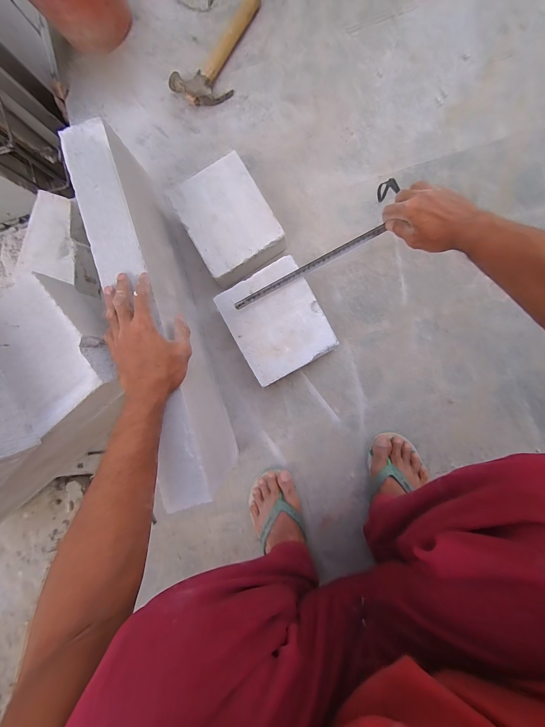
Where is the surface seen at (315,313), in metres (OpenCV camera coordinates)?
(0.077, -0.091, 0.497)

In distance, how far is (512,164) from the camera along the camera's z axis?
530 mm

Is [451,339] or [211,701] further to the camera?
[451,339]

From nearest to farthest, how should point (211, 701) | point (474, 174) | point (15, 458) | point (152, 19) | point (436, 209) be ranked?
point (211, 701)
point (15, 458)
point (436, 209)
point (474, 174)
point (152, 19)

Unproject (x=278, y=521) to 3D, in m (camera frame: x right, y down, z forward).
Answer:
(0.012, 0.302, 0.527)

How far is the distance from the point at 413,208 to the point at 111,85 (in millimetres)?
704

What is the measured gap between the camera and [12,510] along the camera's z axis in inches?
22.69

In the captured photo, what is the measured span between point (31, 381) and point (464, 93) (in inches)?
35.81

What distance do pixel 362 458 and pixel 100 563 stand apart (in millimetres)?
455

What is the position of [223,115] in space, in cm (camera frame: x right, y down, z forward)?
(-10.4, -52.6, 58.5)

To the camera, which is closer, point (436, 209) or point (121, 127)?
point (436, 209)

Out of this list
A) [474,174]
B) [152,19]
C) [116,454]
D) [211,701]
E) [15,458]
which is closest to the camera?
[211,701]

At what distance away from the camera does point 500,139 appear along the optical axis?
1.739 ft

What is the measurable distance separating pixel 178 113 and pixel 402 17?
48.1cm

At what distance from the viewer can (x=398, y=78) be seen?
1.800ft

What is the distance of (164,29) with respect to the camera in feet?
1.94

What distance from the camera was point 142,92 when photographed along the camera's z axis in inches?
23.63

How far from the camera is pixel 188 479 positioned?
1.290ft

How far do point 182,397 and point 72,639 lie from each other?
0.25m

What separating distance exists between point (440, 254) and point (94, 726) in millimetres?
724

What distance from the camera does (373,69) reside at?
55.2 cm

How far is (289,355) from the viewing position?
50.1 cm

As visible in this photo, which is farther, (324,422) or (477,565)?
(324,422)
